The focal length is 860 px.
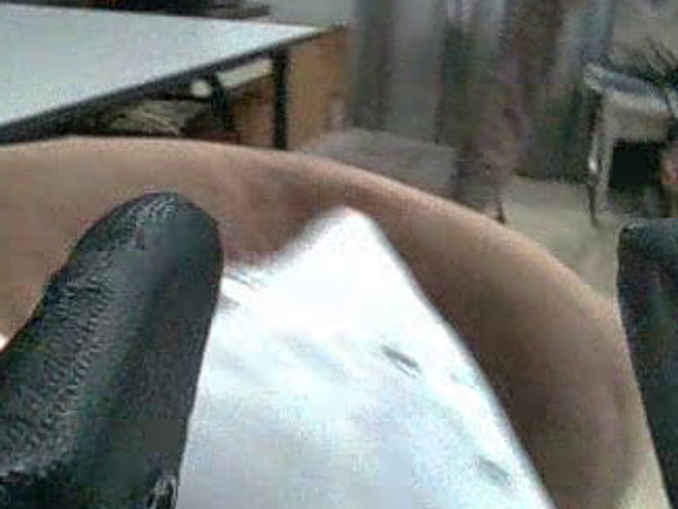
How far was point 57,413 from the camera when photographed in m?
0.063

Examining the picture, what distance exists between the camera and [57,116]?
879mm

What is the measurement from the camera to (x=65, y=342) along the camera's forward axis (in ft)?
0.222

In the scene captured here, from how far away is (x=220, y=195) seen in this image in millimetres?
720

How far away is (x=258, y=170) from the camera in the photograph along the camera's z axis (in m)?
0.762

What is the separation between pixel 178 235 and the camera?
0.088 metres

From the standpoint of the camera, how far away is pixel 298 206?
0.755 meters

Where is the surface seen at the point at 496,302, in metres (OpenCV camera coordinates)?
(0.135, 0.041, 0.740)

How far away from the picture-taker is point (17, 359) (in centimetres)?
6.7

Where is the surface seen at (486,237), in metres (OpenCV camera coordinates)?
(0.131, -0.015, 0.764)

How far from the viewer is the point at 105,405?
6.4 cm

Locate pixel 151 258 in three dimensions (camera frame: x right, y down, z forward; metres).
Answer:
(-0.017, 0.000, 0.081)
